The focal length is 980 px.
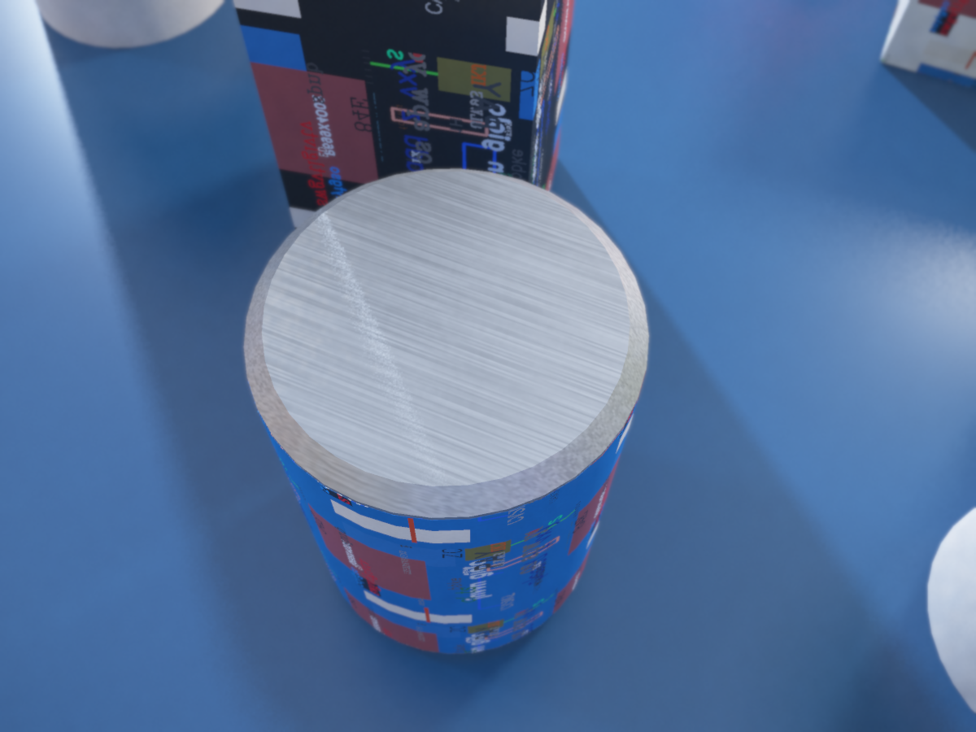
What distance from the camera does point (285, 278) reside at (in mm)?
180

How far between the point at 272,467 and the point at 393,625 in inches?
2.64

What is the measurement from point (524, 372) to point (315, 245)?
0.05 metres

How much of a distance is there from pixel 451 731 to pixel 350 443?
0.12 m

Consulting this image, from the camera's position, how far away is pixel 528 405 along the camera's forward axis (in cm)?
16.8

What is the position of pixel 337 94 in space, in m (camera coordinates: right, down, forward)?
(-0.035, -0.063, 0.229)

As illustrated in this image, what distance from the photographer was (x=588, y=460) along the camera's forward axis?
0.549ft

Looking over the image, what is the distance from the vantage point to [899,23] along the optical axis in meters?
0.34

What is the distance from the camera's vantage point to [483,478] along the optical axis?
16.2 centimetres

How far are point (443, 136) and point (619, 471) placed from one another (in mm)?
108

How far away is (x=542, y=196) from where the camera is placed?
0.623ft

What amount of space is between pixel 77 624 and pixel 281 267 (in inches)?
5.34

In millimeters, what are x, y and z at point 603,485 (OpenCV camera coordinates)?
(23, 23, 193)

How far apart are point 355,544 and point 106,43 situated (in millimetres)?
254

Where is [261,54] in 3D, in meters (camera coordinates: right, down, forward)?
(-0.051, -0.071, 0.223)

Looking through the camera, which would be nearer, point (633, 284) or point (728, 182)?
point (633, 284)

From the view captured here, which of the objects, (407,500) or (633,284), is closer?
(407,500)

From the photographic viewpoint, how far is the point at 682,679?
0.833 ft

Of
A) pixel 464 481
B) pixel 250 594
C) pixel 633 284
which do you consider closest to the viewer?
pixel 464 481

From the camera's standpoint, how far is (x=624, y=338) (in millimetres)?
175

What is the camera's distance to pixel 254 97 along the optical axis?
0.35 meters

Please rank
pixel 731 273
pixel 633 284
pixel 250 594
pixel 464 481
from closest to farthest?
1. pixel 464 481
2. pixel 633 284
3. pixel 250 594
4. pixel 731 273
